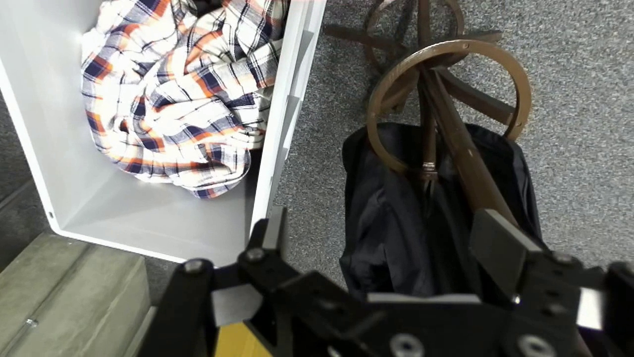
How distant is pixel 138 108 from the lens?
0.617 meters

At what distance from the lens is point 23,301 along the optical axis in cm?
162.8

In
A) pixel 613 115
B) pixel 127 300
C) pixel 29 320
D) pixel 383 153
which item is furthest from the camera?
pixel 127 300

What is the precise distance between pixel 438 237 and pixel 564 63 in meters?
0.913

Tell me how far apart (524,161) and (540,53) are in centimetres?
74.2

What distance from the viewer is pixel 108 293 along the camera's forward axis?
5.732 feet

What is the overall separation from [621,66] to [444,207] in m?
0.934

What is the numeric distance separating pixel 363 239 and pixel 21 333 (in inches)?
70.98

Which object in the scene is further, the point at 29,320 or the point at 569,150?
the point at 29,320

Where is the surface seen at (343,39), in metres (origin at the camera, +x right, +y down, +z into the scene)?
(0.101, -0.444, 1.088)

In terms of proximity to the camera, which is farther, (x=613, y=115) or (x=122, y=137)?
(x=613, y=115)

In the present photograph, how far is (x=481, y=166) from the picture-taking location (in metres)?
0.476

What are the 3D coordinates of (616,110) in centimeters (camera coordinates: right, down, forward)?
(101.9, -22.5, 113.4)

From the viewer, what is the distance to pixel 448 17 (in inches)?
39.78

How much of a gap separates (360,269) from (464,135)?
269 mm

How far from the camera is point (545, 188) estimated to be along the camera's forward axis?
1.354 metres

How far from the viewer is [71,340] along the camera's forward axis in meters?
1.555

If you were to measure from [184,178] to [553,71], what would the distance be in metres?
1.151

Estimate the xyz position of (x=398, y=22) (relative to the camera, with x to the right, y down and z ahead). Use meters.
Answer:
(0.266, -0.477, 1.038)

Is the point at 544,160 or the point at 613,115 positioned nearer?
the point at 613,115

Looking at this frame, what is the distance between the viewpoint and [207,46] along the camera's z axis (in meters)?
0.566

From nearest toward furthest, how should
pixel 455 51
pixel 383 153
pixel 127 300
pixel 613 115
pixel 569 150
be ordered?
pixel 455 51, pixel 383 153, pixel 613 115, pixel 569 150, pixel 127 300

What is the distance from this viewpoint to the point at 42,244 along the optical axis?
187.1 centimetres
